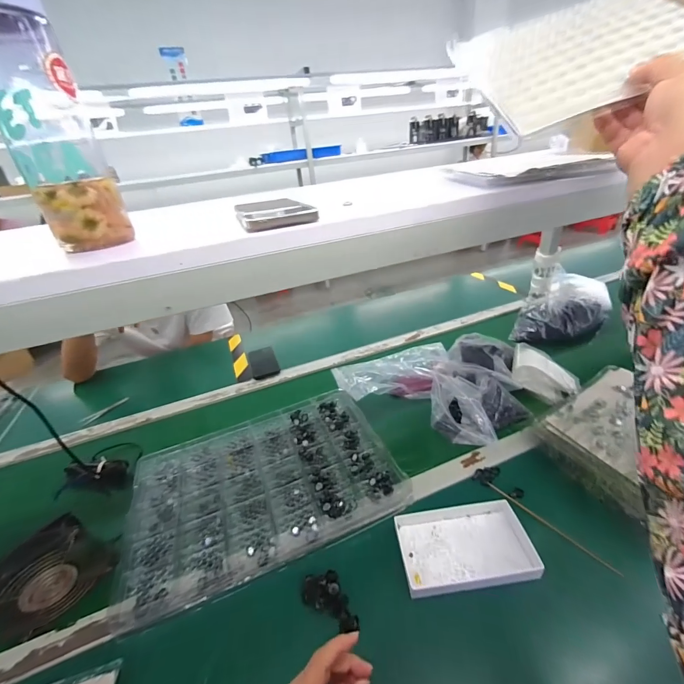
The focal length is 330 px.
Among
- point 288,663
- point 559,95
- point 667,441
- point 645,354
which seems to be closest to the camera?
point 667,441

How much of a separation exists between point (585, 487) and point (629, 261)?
431 millimetres

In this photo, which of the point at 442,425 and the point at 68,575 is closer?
the point at 68,575

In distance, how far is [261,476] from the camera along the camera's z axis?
0.620 m

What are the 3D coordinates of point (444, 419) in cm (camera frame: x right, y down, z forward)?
(20.6, 15.4, 66.3)

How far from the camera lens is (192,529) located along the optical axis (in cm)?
53.1

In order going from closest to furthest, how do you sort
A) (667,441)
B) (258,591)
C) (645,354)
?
(667,441), (645,354), (258,591)

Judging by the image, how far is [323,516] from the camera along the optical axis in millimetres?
530

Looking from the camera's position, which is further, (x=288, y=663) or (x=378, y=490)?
(x=378, y=490)

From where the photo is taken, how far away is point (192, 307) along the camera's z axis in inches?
12.89

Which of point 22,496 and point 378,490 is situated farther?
point 22,496

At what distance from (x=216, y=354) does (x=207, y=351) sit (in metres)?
0.036

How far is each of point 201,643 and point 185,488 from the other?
25.0cm

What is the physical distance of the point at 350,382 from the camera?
0.815 m

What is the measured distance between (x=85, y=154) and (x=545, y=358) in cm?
83.8

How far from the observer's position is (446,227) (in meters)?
0.388

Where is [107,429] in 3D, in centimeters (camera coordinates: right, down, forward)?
(-56.8, 21.2, 80.3)

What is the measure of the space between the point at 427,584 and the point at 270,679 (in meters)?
0.218

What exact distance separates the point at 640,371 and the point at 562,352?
0.756m

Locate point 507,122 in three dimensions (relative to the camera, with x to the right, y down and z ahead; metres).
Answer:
(0.161, -0.213, 0.323)

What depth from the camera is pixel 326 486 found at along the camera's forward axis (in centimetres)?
57.1

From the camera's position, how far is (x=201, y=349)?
4.167 feet

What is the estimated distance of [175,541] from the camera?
0.515 m
